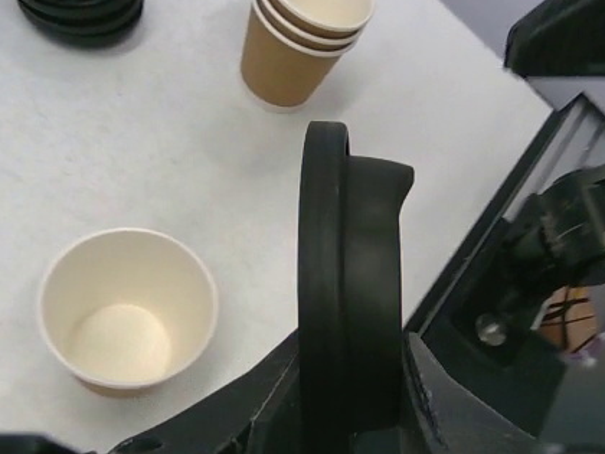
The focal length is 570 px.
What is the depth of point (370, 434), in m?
0.422
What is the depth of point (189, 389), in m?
0.376
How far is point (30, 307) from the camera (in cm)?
35.2
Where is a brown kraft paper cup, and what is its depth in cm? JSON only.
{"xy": [283, 71], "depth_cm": 44.3}
